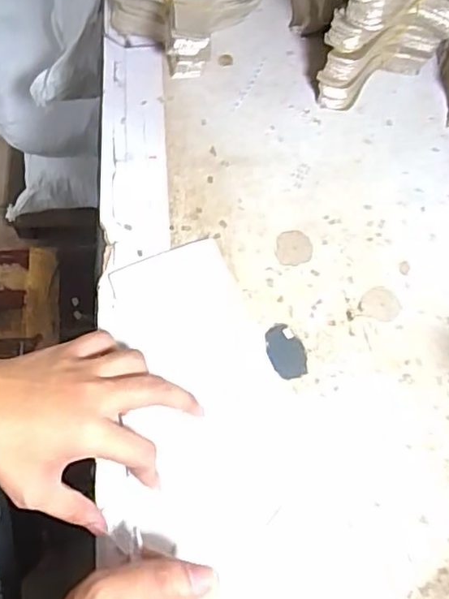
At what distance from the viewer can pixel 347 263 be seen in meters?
0.52

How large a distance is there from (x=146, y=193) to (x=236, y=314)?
0.418 feet

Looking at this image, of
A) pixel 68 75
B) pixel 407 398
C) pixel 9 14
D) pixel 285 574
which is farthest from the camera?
pixel 9 14

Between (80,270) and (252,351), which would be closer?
(252,351)

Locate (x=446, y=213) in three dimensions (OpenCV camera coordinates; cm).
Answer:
(18.6, -7.7, 54.9)

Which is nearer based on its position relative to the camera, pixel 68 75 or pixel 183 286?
pixel 183 286

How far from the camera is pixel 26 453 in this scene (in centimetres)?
38.2

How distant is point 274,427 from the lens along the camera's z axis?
47.3 centimetres

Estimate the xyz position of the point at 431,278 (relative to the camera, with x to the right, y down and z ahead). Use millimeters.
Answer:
(165, -20, 527)

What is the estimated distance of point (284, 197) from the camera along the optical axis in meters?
0.53

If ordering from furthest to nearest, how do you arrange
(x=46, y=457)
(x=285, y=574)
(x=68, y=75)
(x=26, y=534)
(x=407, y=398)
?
(x=68, y=75)
(x=26, y=534)
(x=407, y=398)
(x=285, y=574)
(x=46, y=457)

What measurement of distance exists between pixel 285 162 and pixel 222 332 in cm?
16.6

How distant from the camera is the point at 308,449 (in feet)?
1.55

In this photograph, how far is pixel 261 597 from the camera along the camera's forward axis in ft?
1.46

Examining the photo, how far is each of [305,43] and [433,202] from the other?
0.19 m

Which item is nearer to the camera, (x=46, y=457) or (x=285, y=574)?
(x=46, y=457)

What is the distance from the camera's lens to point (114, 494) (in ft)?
1.45

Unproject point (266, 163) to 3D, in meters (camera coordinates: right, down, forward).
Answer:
(0.036, -0.121, 0.539)

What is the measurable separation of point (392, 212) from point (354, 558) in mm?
272

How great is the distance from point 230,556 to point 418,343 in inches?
8.48

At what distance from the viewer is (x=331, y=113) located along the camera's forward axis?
1.852 feet

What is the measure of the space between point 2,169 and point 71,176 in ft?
1.24

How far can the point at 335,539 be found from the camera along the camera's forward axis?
0.46 meters
